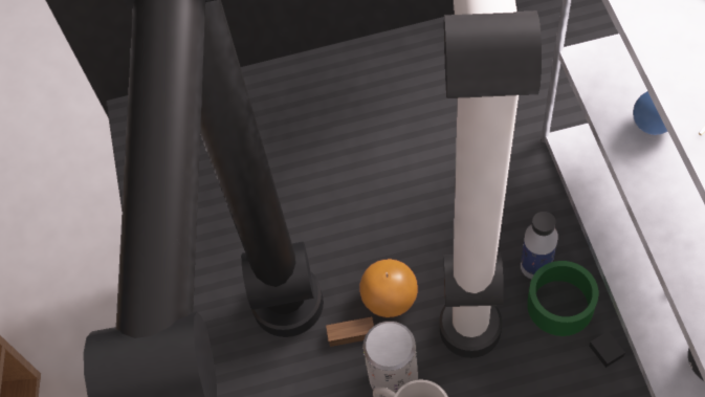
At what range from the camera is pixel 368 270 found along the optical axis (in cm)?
130.7

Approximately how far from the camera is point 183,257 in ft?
2.431

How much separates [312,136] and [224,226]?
20.4cm

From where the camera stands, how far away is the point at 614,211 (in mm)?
1373

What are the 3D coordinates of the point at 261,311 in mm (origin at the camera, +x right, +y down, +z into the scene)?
(-127, 157, 1319)

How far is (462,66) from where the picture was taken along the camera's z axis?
2.330 ft

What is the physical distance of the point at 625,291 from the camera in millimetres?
1308

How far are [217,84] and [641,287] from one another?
70.7 centimetres

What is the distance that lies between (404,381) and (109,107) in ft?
2.297

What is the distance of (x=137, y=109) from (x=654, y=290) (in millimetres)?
828

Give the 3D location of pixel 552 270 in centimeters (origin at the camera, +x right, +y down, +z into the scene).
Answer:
(27.7, 10.0, 131.0)

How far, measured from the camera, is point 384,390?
3.892 ft

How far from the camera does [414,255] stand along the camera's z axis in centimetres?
138.3

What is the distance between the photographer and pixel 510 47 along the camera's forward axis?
0.705 metres

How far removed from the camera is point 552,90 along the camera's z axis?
1348mm

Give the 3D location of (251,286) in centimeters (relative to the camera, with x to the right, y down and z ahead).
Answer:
(-13.1, 11.5, 123.7)
